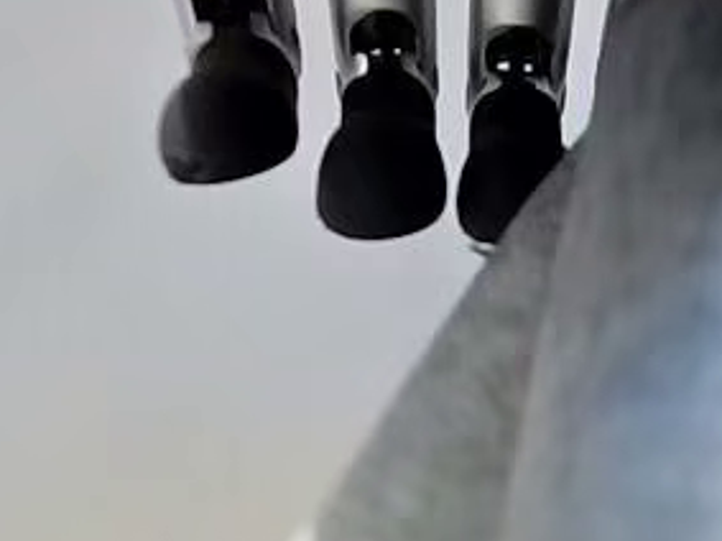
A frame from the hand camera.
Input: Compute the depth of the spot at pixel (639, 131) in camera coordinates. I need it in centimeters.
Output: About 6.5 centimeters.
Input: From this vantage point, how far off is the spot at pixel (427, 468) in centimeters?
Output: About 6.0 centimeters.
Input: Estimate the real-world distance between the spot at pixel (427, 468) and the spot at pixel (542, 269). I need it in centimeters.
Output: About 1.8 centimeters.
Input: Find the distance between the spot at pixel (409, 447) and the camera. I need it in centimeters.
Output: About 6.2 centimeters.
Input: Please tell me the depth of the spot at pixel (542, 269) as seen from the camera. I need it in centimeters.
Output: About 6.5 centimeters.
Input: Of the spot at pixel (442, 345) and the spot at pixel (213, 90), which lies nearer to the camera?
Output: The spot at pixel (442, 345).
